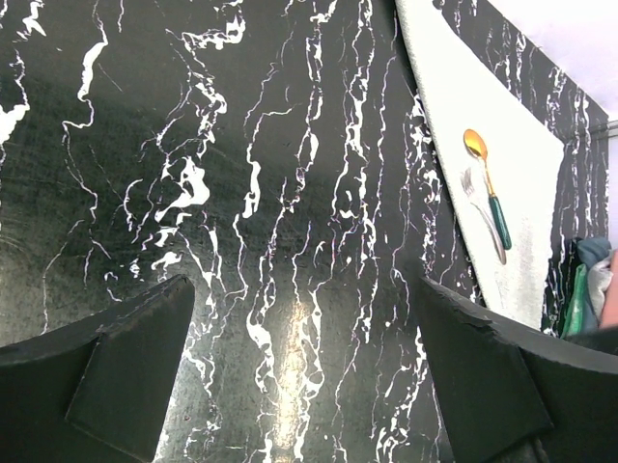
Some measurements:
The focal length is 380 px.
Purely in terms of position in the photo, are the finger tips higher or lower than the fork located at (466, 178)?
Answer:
lower
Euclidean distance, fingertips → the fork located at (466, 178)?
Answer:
approximately 43.3 cm
